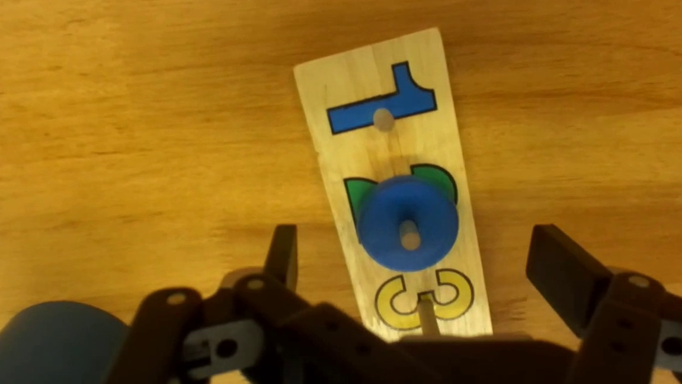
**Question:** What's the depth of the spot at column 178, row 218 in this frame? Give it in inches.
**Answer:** 7.6

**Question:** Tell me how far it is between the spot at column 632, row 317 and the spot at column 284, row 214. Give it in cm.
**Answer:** 13.2

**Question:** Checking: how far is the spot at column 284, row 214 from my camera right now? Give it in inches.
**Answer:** 7.5

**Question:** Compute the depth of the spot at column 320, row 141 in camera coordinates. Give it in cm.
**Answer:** 17.4

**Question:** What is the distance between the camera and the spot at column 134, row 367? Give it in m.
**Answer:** 0.083

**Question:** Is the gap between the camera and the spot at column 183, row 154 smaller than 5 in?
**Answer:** no

